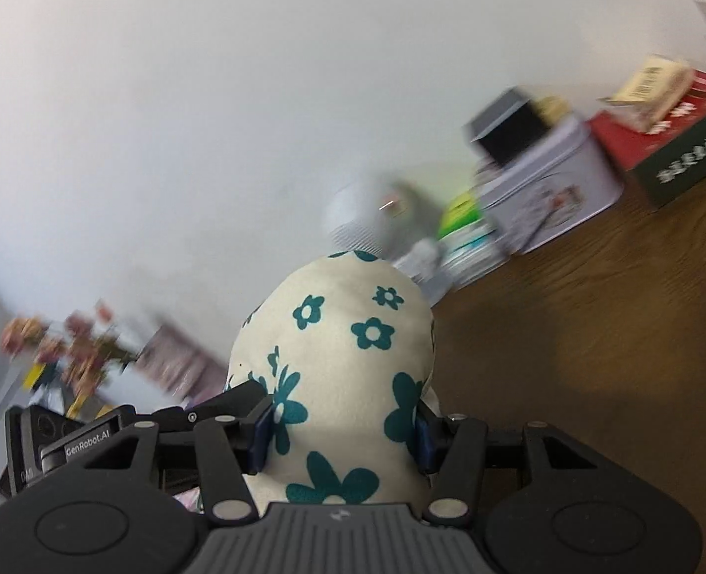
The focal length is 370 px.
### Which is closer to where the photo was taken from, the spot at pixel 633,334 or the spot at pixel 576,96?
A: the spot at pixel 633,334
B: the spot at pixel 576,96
A: the spot at pixel 633,334

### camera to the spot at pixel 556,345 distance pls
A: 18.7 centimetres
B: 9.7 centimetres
A: 18.7 centimetres

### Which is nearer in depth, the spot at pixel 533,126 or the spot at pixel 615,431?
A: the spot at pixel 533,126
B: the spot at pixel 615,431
B: the spot at pixel 615,431

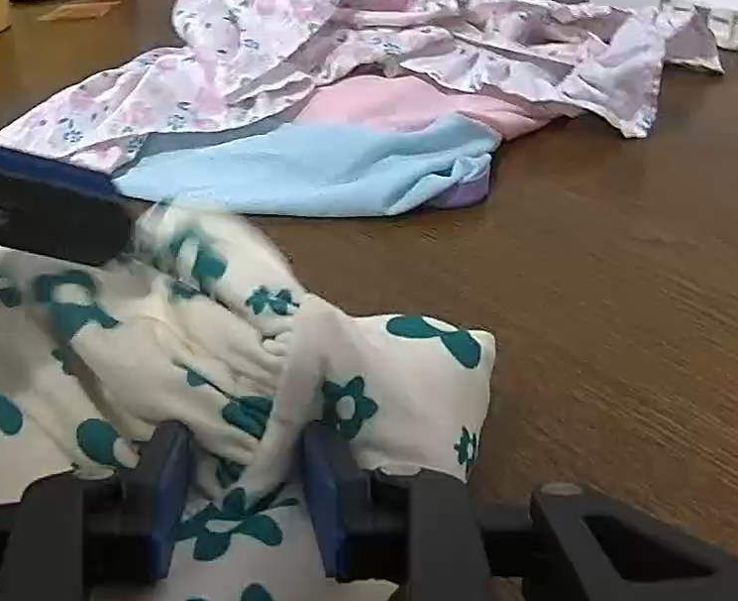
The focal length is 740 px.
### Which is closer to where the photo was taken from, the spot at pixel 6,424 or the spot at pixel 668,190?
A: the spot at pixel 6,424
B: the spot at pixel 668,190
A: the spot at pixel 6,424

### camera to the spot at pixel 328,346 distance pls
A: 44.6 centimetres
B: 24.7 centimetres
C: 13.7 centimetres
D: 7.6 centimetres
C: 13.7 centimetres

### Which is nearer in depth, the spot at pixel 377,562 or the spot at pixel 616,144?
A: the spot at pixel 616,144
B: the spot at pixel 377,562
B: the spot at pixel 377,562

